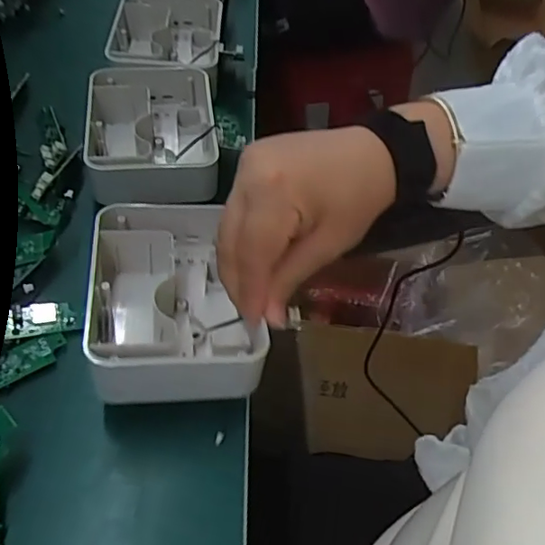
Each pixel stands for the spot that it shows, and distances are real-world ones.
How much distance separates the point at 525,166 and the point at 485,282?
538 millimetres

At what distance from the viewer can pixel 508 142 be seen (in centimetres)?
31.1

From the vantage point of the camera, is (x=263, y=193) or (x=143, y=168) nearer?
(x=263, y=193)

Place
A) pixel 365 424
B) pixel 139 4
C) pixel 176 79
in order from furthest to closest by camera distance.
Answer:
pixel 365 424 > pixel 139 4 > pixel 176 79

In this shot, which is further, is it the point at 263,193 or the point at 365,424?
the point at 365,424

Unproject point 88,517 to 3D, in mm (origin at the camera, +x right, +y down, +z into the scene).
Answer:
(-99, 132, 304)

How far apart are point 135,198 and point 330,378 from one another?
383mm

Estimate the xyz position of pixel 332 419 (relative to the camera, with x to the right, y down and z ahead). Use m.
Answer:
(0.075, 0.184, 0.708)

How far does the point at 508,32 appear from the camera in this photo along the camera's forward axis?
1653mm

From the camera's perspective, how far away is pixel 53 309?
0.369m

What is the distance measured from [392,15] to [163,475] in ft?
2.869

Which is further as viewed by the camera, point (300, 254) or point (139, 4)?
point (139, 4)

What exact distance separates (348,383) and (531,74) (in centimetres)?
46.0

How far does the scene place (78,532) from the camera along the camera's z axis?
300mm

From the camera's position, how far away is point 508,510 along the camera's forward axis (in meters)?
0.226

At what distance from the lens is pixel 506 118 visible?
12.67 inches

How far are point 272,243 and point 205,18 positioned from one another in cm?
37.8

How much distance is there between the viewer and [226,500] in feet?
1.025

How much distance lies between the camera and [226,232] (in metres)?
0.299

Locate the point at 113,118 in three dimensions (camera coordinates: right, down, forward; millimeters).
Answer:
(-139, -134, 492)

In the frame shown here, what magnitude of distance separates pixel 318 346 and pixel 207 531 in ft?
1.381

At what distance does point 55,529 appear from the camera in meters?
0.301

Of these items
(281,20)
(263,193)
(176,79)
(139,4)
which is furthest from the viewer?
(281,20)
